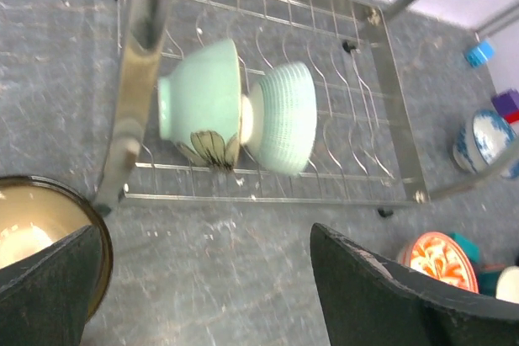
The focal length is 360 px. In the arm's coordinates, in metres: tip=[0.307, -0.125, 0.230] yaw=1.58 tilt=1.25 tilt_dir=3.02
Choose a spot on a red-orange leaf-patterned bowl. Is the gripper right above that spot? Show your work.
Red-orange leaf-patterned bowl: at (434, 255)
Where the gripper would land: (117, 280)
Error right in the picture: about 0.397 m
Error up in the picture: about 0.039 m
Picture right, in the arm's axes = (cos(yaw), sin(yaw)) = (cos(1.58), sin(1.58)) = (-0.009, 1.000)
Picture up, in the arm's axes = (-sin(yaw), cos(yaw)) = (-1.000, -0.009)
Move = error right * picture right + error up * picture up = 0.397 * (-0.009, 1.000) + 0.039 * (-1.000, -0.009) = (-0.043, 0.397) m
New position = tip + move = (0.307, -0.125) + (-0.043, 0.397) = (0.264, 0.272) m
Length of the move = sqrt((-0.043)^2 + 0.397^2) = 0.399 m
Lined up (within 0.02 m)? 0.399 >= 0.02, so no
